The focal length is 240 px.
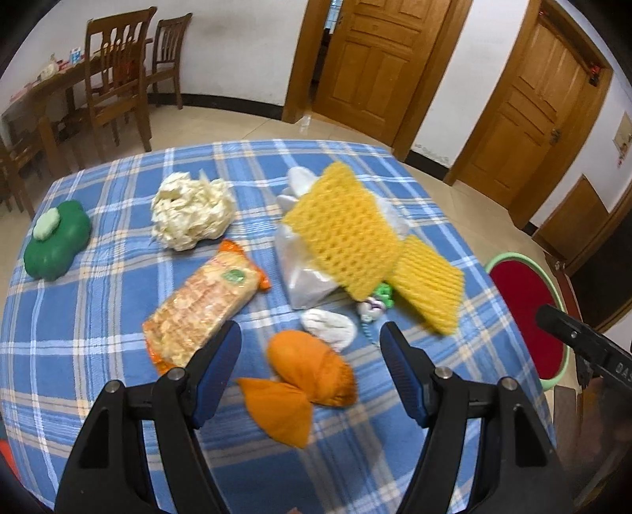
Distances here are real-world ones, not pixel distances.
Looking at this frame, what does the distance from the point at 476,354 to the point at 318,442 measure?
0.160 m

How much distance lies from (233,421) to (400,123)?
2.023 metres

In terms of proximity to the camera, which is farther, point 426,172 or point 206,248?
point 426,172

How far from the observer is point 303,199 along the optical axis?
0.476 feet

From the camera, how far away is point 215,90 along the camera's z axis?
5.030ft

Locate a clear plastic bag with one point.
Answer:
(304, 277)

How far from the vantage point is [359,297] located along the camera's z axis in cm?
16.1

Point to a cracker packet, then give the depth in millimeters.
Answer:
(205,305), 138 millimeters

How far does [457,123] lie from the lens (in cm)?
127.5

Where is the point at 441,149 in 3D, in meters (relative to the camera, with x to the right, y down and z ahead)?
(0.945, -0.820, 1.468)

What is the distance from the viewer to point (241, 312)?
6.38 inches

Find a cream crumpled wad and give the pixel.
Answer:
[190, 212]

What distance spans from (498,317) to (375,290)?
0.169 m

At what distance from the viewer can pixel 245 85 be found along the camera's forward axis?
1.475m

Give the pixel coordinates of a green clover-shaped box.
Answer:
[57, 241]

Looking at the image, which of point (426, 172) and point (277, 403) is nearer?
point (277, 403)

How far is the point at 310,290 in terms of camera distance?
0.157 m

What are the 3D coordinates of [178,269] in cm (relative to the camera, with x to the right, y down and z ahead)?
(-10.6, 0.6, 16.9)

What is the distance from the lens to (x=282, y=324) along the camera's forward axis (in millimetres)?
164

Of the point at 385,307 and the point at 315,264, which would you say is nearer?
the point at 315,264

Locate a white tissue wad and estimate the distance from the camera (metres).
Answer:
[330, 328], 0.149 metres

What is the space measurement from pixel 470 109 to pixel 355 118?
3.150 feet

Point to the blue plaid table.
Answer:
(99, 316)
